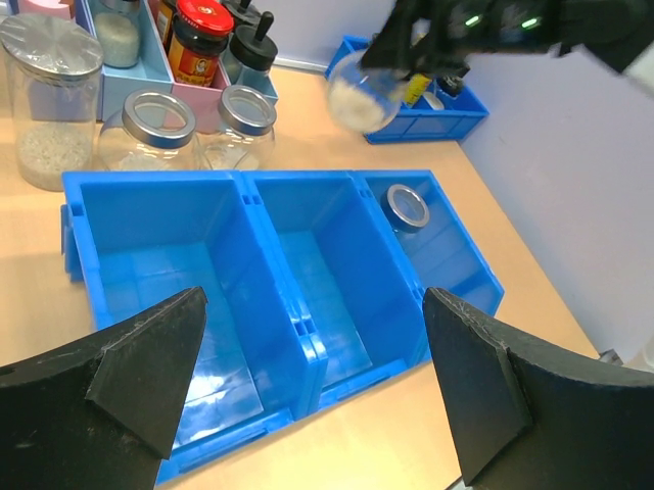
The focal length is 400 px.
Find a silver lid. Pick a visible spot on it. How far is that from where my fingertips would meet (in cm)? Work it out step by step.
Where the fingertips would meet: pixel (314, 294), depth ≈ 14.9 cm
Silver lid: pixel (243, 107), depth ≈ 46.0 cm
Ahead = object depth − fingertip depth = 46.0 − 14.9 = 31.1 cm
Right of the fingertips ≈ -9.4 cm
Down from the fingertips ≈ -18.2 cm
Distance = √(ahead² + right² + down²) = √(31.1² + (-9.4)² + (-18.2)²) = 37.2 cm
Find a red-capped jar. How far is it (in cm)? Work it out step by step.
Pixel: (202, 25)
Edge pixels: (173, 38), (226, 46)
Apparent size = √((226 − 173)² + (46 − 38)²) = 54 px
True size ≈ 6.0 cm
Depth = focal length × true size / apparent size = 400 × 6.0 / 54 = 44.4 cm
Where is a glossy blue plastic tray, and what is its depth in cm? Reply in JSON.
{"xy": [314, 286], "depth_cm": 50.7}
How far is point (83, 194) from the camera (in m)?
0.316
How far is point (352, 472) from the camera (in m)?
0.407
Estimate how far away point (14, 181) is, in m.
0.393
